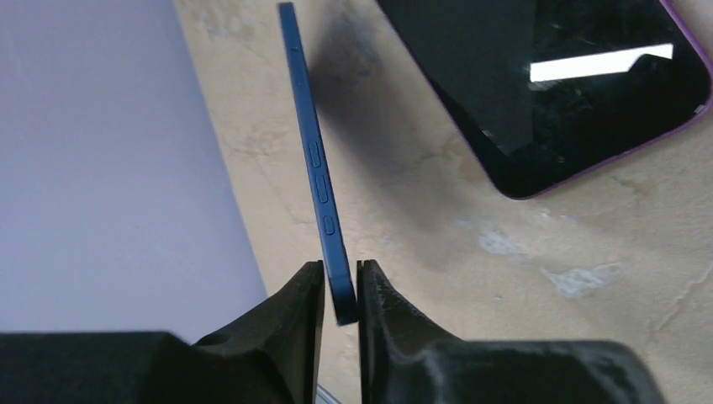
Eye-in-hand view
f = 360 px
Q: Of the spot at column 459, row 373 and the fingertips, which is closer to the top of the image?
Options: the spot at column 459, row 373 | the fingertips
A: the fingertips
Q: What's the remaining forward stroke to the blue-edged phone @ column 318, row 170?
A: 2.1 centimeters.
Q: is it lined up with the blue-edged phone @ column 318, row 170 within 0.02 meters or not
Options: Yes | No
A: No
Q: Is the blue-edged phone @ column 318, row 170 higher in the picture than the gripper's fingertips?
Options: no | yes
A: yes
